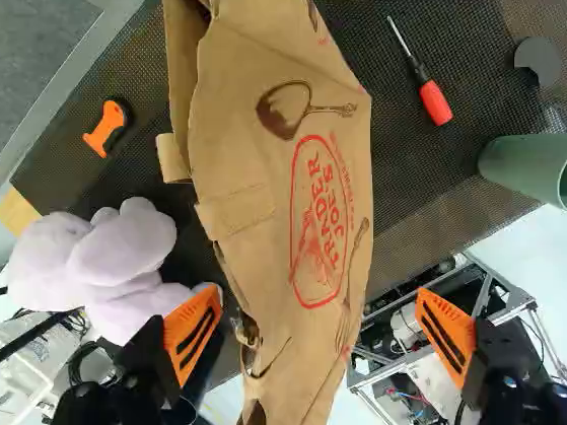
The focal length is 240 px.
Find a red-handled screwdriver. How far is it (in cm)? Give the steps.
Position in the image: (436, 104)
Edge pixels: (400, 33), (445, 122)
Size in the image = √((445 - 400)² + (122 - 33)²) = 100 px
True size ≈ 14.7 cm
Distance from the camera = focal length × true size / size in the image = 240 × 14.7 / 100 = 35.3 cm
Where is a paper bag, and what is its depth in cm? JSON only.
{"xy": [276, 145], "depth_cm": 16.9}
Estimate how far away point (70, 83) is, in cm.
38.3
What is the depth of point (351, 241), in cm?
36.8
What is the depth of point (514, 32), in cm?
33.8
